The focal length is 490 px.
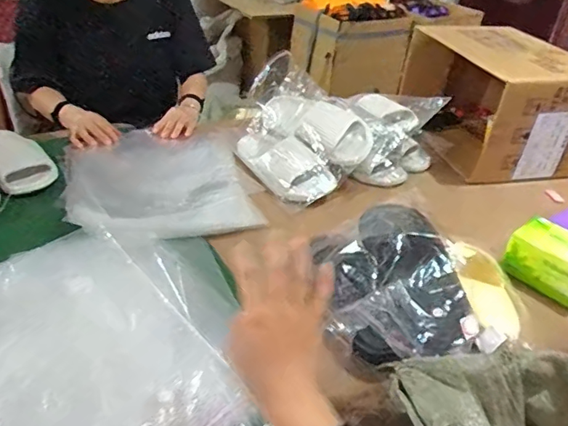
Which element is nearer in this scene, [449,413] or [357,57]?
[449,413]

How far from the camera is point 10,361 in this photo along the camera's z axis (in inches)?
22.32

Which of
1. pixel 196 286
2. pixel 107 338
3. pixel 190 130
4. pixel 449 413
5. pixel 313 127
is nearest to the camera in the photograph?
pixel 449 413

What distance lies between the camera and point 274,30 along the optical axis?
99.21 inches

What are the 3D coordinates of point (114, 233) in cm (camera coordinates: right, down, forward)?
(-26.3, 3.2, 76.5)

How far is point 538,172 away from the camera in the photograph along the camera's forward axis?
1055 mm

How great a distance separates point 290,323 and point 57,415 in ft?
0.951

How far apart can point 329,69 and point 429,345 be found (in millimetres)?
1491

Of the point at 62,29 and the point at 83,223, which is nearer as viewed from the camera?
the point at 83,223

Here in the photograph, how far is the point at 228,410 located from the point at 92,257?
0.307 metres

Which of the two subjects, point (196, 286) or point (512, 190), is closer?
point (196, 286)

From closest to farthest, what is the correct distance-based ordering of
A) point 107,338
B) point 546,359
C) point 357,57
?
point 546,359, point 107,338, point 357,57

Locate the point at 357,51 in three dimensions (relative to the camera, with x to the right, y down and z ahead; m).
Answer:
(0.301, -0.661, 2.012)

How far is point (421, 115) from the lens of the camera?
104.1 centimetres

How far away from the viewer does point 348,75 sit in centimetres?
199.9

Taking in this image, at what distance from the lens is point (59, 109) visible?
109.6cm

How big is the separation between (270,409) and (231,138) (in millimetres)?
822

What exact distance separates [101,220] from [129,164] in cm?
23.9

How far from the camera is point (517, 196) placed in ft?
3.338

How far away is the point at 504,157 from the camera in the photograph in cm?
101.7

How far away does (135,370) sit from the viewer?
568 mm

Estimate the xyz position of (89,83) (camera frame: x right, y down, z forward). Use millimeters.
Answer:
(-539, -360, 1366)

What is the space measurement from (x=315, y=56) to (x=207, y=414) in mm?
1796
